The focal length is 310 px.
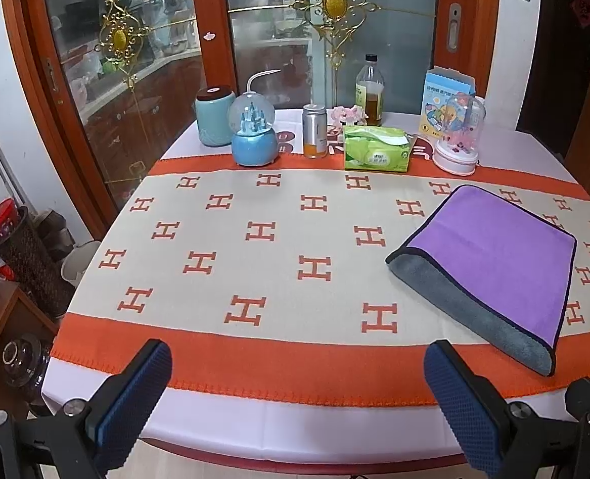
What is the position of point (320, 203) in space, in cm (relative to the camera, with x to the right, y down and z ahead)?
(4.6, -6.4, 55.4)

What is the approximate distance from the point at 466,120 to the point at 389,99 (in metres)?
0.421

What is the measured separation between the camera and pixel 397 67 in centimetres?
82.5

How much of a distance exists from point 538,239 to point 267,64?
0.860 meters

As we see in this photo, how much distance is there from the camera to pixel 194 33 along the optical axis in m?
0.790

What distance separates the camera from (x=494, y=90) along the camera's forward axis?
0.772 metres

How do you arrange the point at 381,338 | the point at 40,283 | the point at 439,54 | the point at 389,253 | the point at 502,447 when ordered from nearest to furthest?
the point at 502,447 < the point at 381,338 < the point at 389,253 < the point at 439,54 < the point at 40,283

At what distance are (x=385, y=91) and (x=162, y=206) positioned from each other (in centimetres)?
75.4

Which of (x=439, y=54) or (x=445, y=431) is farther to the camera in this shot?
(x=439, y=54)

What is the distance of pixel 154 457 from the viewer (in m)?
0.841

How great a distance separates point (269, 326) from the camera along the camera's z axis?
0.383m

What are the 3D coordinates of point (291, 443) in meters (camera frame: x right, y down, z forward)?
(-0.004, 0.214, 0.277)

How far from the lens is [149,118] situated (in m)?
1.017

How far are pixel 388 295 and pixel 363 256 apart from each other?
0.250 feet

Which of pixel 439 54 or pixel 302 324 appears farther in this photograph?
pixel 439 54

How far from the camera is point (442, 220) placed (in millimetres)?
504

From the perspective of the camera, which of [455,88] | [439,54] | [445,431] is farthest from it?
[439,54]

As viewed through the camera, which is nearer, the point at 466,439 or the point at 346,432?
the point at 466,439

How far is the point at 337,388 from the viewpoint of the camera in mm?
319

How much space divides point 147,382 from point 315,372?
28.0 cm

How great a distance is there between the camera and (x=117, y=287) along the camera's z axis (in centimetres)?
43.6

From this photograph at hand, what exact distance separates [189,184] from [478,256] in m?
0.566

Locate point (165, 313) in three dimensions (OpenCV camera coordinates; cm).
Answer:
(-18.1, 10.2, 40.0)
